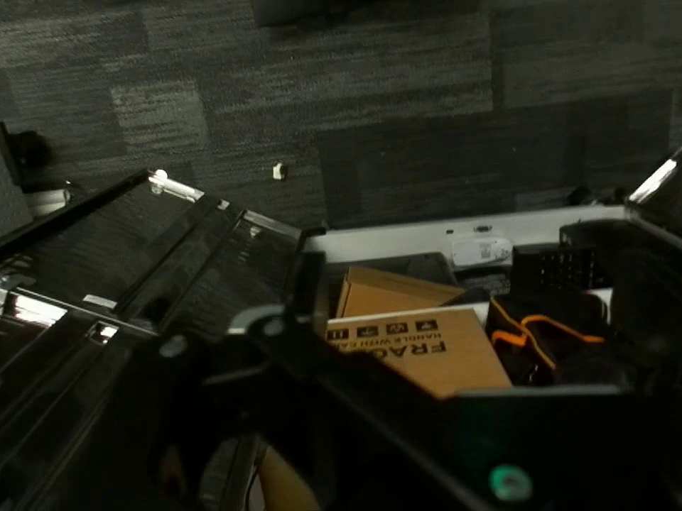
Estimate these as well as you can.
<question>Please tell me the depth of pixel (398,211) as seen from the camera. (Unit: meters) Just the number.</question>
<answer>1.49</answer>
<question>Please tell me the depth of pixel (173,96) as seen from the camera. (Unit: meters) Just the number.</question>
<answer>1.43</answer>
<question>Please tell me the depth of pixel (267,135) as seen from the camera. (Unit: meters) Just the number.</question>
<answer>1.45</answer>
